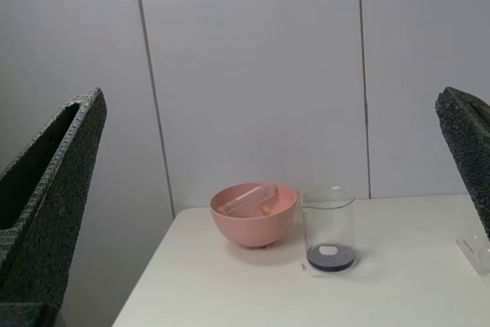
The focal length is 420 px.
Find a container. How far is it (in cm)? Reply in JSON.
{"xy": [327, 205], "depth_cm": 64.8}
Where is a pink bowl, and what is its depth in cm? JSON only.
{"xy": [252, 232], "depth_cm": 66.1}
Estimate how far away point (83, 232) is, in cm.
95.0
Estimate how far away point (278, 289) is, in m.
0.587
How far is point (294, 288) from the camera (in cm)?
58.3
